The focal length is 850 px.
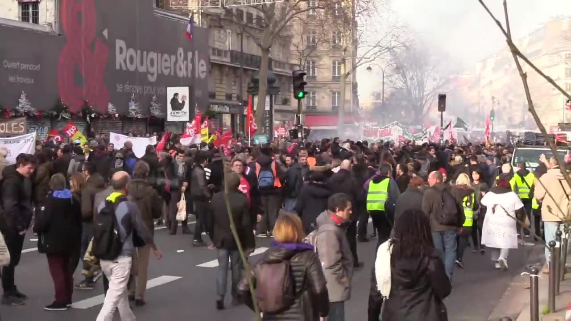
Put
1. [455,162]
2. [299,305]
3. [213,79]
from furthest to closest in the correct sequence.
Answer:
[213,79] → [455,162] → [299,305]

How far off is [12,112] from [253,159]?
17501 millimetres

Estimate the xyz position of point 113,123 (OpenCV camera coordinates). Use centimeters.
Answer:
(-796, -172, 3950)

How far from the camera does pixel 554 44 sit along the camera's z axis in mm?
9648

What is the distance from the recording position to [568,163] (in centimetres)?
528

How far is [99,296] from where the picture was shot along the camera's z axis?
34.2 ft

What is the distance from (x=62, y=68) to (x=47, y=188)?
25472 millimetres

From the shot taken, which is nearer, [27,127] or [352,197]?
[352,197]

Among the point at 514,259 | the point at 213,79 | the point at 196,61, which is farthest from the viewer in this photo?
the point at 213,79

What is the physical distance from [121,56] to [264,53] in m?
7.06

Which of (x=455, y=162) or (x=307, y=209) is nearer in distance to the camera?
(x=307, y=209)

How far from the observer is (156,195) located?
1011cm

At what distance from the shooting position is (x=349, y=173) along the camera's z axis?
12.5 m

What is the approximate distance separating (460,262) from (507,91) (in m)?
54.4

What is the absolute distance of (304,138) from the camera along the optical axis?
3341cm

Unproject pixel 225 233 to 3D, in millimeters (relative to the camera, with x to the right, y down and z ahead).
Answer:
(-668, 806, 9438)

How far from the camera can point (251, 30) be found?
65562 millimetres

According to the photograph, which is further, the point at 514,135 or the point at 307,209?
the point at 514,135

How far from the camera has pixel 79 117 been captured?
36.6 meters

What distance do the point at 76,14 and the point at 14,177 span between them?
91.7 feet

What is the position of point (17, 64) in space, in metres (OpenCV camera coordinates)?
(-10.27, -3.66, 32.69)

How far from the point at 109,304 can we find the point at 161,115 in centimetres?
3581

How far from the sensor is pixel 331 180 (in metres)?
12.3
